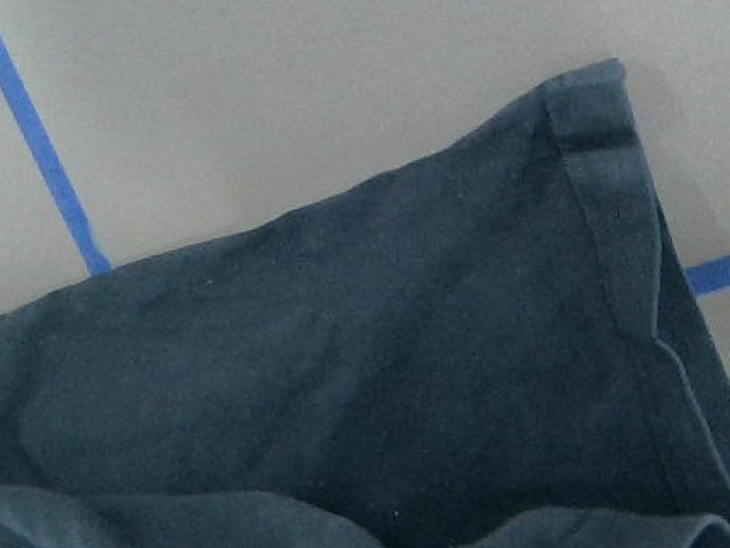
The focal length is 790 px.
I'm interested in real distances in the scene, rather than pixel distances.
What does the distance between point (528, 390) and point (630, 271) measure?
52 millimetres

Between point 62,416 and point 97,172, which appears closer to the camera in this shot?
point 97,172

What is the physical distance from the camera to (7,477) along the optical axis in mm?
316

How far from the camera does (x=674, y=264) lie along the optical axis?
236mm

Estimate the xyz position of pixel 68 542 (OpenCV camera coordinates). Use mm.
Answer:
(-97, 87, 263)

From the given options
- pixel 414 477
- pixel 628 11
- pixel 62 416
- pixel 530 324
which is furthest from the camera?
pixel 62 416

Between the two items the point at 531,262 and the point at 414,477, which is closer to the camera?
the point at 531,262

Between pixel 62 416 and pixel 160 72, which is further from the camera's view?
pixel 62 416

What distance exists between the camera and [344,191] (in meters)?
0.26

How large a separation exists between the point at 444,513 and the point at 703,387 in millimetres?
96

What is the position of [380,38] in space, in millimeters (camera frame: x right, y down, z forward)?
(5, -76, 249)

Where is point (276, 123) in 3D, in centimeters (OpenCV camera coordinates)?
(-3.0, -5.1, 26.5)

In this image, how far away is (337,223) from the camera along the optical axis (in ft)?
0.85

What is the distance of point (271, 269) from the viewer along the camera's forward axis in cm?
27.1

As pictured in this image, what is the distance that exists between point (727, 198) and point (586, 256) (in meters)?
0.04

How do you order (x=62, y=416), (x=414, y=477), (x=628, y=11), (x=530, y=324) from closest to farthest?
(x=628, y=11) → (x=530, y=324) → (x=414, y=477) → (x=62, y=416)

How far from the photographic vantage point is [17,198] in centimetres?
29.9

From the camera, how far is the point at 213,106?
269 mm

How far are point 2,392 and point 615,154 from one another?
0.24 metres

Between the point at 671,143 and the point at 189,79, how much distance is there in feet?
0.52

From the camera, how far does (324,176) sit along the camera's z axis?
26.5 centimetres

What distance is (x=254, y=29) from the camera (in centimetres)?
25.8

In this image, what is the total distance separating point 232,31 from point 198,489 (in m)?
0.17
